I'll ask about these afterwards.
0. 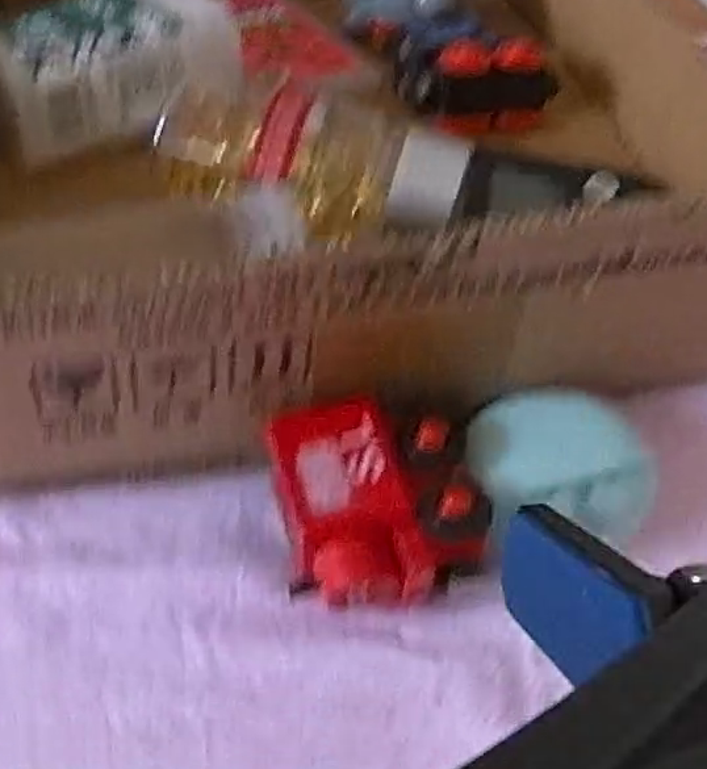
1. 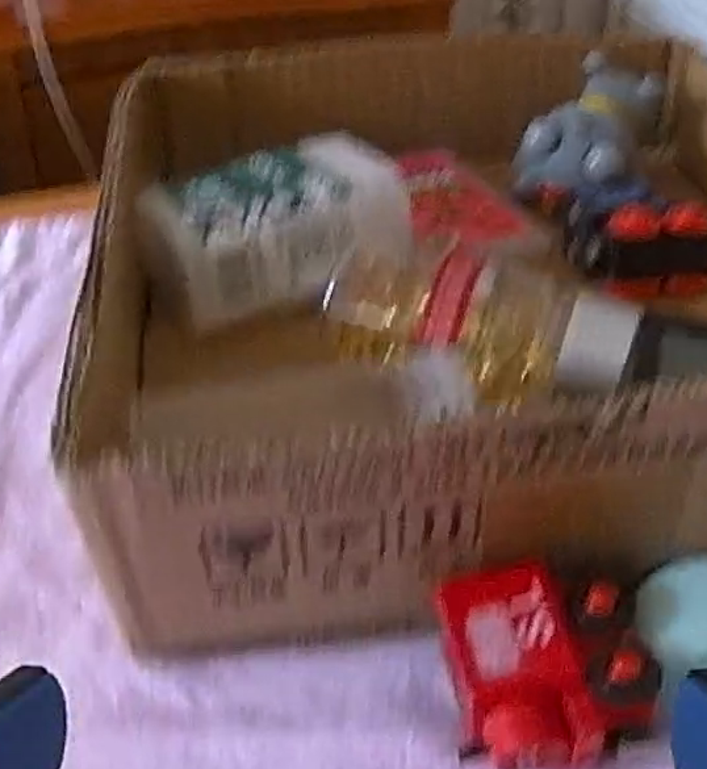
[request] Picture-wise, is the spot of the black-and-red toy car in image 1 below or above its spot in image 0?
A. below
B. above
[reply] A. below
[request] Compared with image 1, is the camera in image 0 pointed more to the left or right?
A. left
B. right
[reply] B. right
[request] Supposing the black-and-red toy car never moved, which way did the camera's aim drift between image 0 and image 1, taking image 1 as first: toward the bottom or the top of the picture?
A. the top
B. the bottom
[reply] B. the bottom
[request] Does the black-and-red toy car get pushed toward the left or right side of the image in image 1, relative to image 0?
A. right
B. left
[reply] A. right
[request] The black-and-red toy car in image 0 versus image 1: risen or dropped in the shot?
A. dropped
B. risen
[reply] B. risen
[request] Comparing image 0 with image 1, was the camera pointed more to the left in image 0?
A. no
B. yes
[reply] A. no
